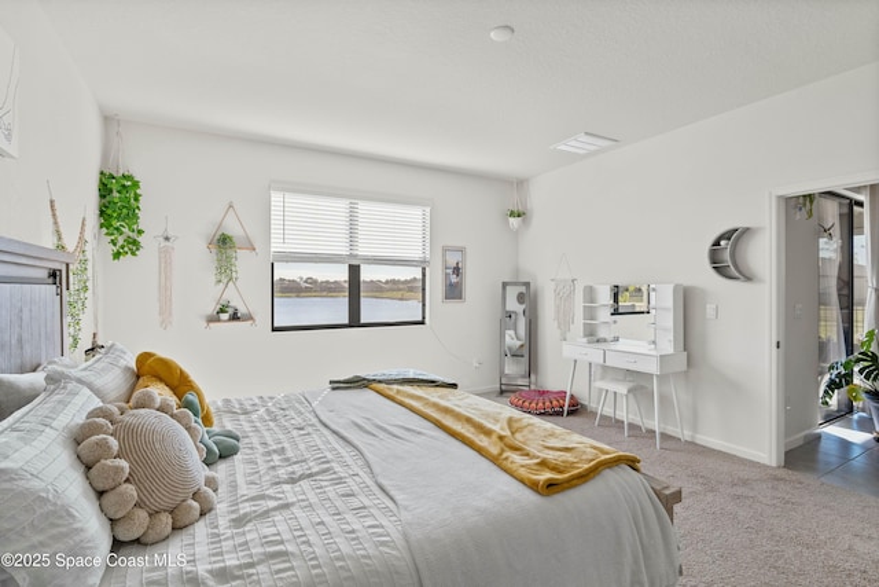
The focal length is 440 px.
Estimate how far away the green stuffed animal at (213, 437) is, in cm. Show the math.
Edges: (190, 391), (219, 460)
True size ~ 30.2 cm
Size in pixels = sqrt((219 - 190)**2 + (460 - 391)**2) = 75 px
Distance = focal length * true size / size in pixels = 440 * 30.2 / 75 = 177.2 cm
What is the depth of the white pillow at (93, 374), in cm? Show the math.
Edges: (45, 372), (136, 372)
True size ~ 36.7 cm
Size in pixels = 136 - 45 = 91 px
Distance = focal length * true size / size in pixels = 440 * 36.7 / 91 = 177.5 cm
